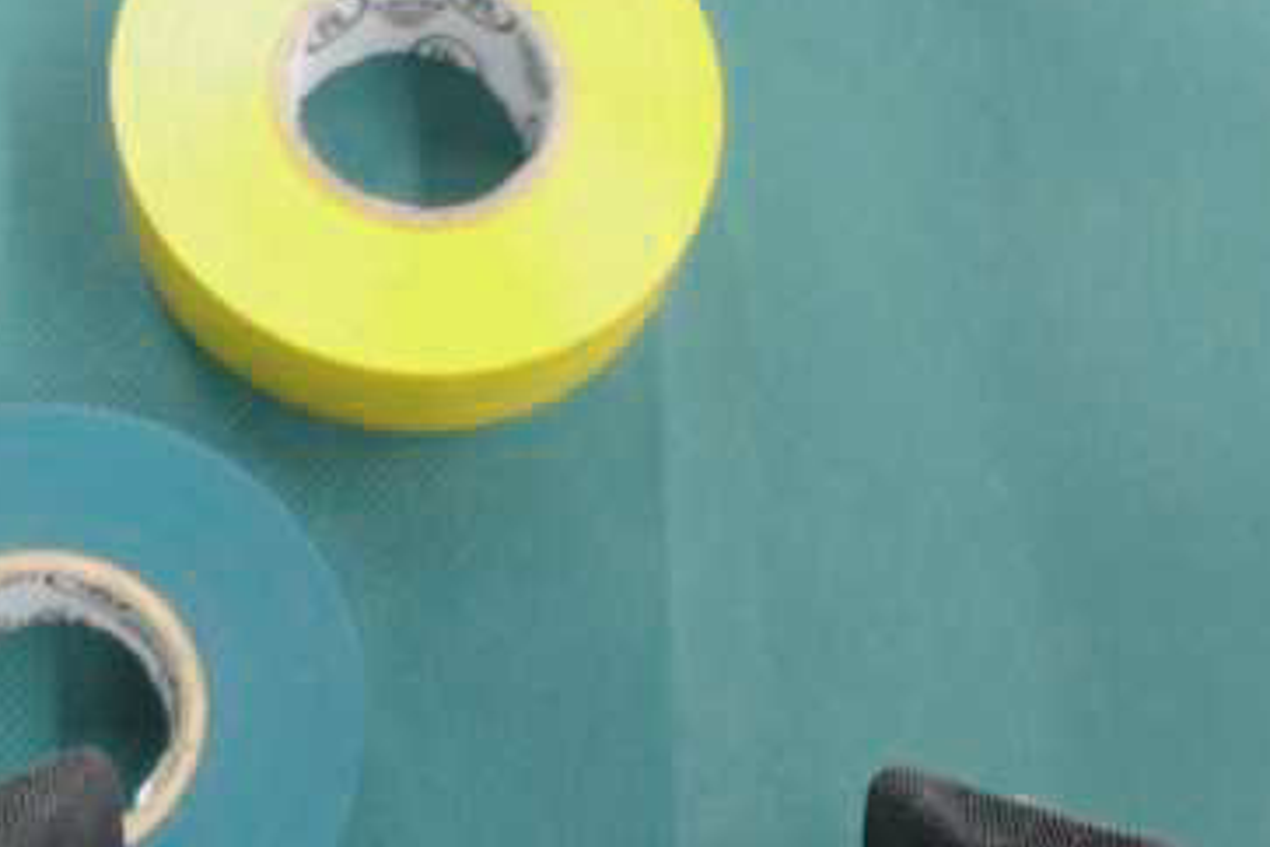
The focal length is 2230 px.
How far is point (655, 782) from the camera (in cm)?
27.0
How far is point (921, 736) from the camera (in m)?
0.275
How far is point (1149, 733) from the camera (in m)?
0.278
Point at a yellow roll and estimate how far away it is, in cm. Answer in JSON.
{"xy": [386, 316], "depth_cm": 26.1}
